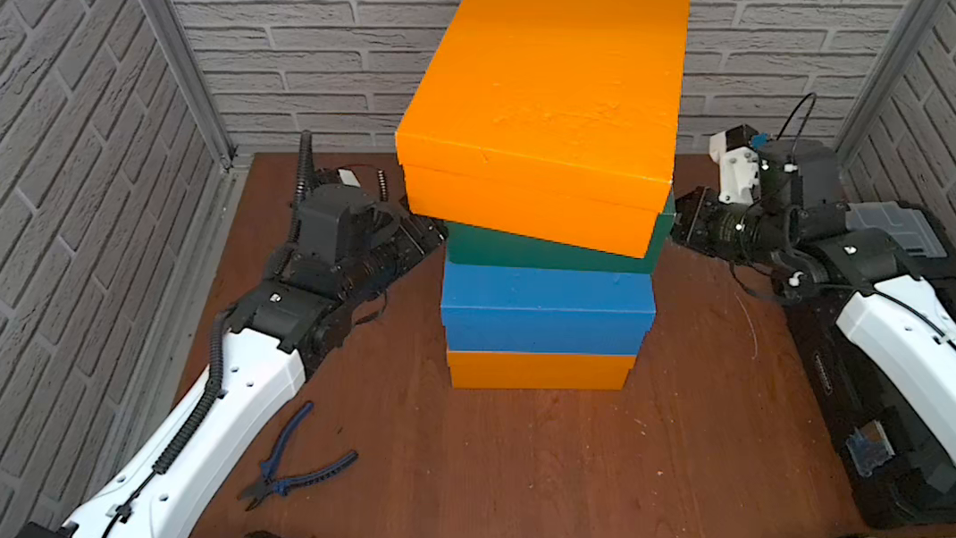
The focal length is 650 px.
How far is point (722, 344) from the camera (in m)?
0.982
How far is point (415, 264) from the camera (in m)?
0.691
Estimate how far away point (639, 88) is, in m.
0.631
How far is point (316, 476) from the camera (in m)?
0.845
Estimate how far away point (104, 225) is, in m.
0.897
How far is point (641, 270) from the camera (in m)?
0.768
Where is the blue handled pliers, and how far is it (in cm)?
(254, 496), 83.1 cm
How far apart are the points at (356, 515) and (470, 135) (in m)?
0.541
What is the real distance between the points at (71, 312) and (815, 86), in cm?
122.1
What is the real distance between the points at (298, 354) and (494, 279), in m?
0.293
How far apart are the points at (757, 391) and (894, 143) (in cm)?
52.0
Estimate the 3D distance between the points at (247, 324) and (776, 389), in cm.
75.1
